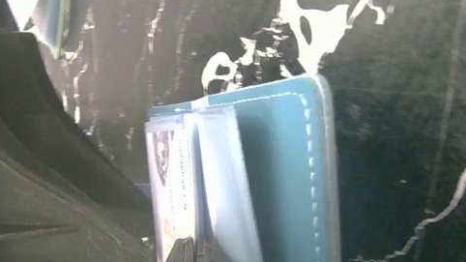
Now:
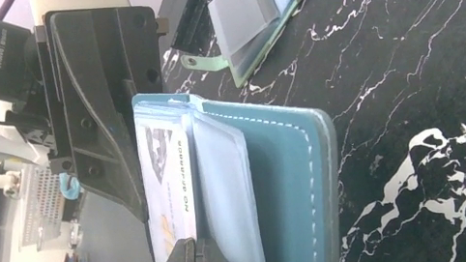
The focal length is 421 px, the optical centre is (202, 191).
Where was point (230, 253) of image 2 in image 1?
moved
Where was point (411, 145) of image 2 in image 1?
[205, 82]
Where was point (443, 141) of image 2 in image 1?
[231, 68]
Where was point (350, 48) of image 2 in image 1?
out of view
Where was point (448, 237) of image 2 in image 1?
hidden
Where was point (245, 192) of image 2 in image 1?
moved
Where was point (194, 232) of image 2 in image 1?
moved
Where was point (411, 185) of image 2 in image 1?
hidden
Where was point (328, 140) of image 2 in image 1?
moved
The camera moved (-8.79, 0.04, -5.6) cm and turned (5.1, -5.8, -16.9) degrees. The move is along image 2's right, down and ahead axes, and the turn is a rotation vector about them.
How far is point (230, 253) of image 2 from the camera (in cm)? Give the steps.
Match in image 1: it moved, so can't triangulate
Depth ≈ 13.5 cm
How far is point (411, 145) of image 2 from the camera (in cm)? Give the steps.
Match in image 1: (205, 82)
Lens distortion: small
Corrected for the turn = (205, 82) rotated by (-5.1, 5.8, 16.9) degrees = (273, 132)
Disparity in x = 273 - 411 = -138 px
Pixels from centre = 273 - 202 = 71 px
Depth = (focal length × move right - pixels from centre × move ahead) / disparity = (421 × (-8.79) - 71 × (-5.6)) / (-138) = (-3700.59 - (-397.6)) / (-138) = -3302.99 / (-138) = 23.9 cm
